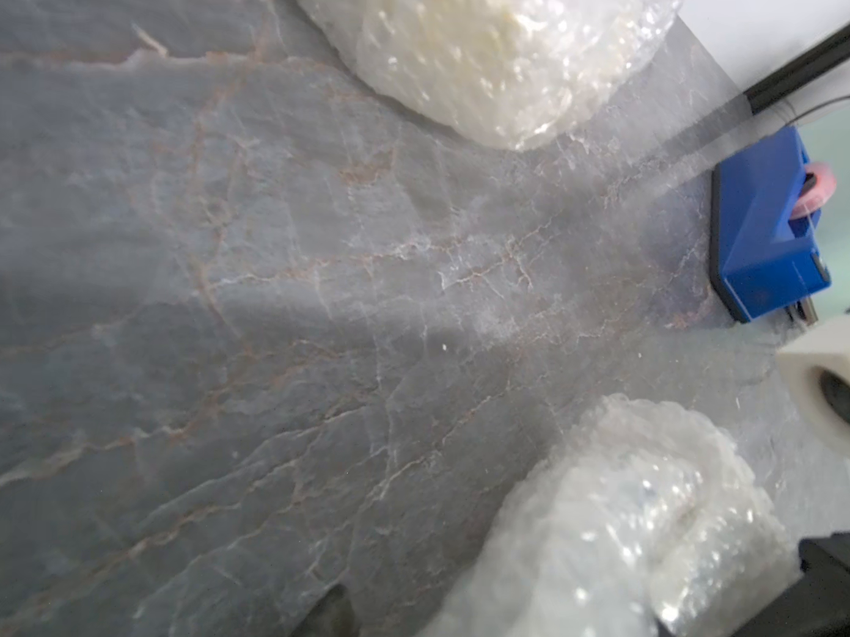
Describe the move, relative to the hand, that would put the fingertips at the bubble wrap seen at (508, 65). In inches, please.
0.3in right, 4.1in up and 2.1in forward to reach the bubble wrap seen at (508, 65).
